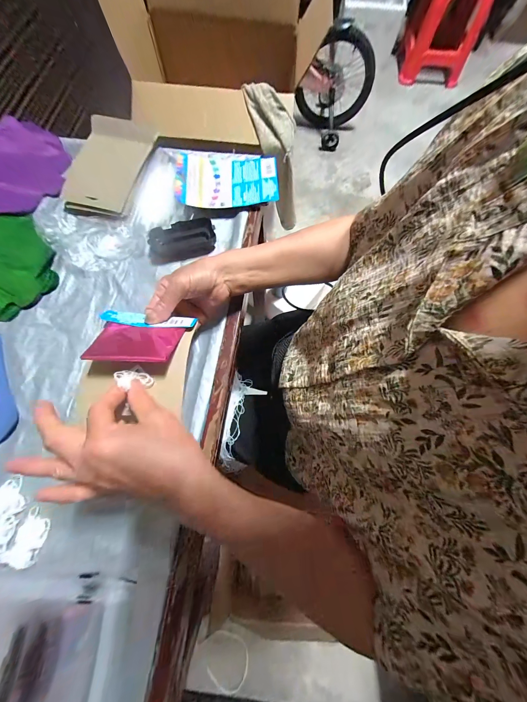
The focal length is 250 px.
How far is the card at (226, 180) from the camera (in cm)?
46.6
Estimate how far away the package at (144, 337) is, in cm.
29.9
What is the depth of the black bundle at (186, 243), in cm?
43.8
